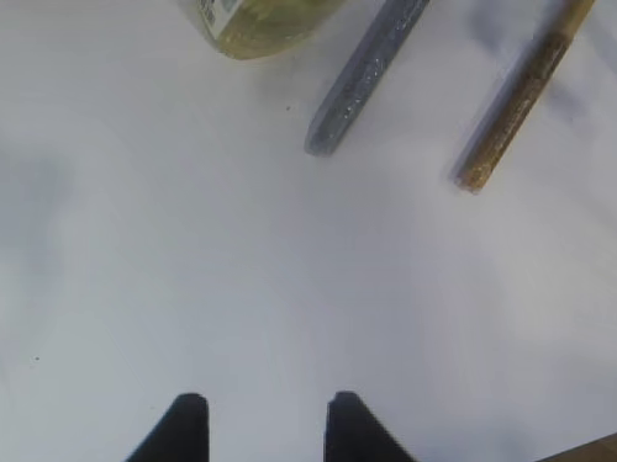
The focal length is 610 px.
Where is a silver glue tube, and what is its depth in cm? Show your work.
Location: (365, 74)
Edge pixels: (346, 63), (378, 82)
Span in the image = √((378 − 346)² + (82 − 63)²) = 37 px
Physical span ≈ 2.0 cm
Depth = focal length × physical span / span in the image = 610 × 2.0 / 37 = 33.0 cm
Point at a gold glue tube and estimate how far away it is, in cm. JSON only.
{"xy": [523, 88], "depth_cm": 33.6}
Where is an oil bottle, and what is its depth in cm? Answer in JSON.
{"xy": [258, 22], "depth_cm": 25.7}
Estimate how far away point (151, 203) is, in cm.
29.6
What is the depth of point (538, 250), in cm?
35.2
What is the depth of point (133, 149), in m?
0.293
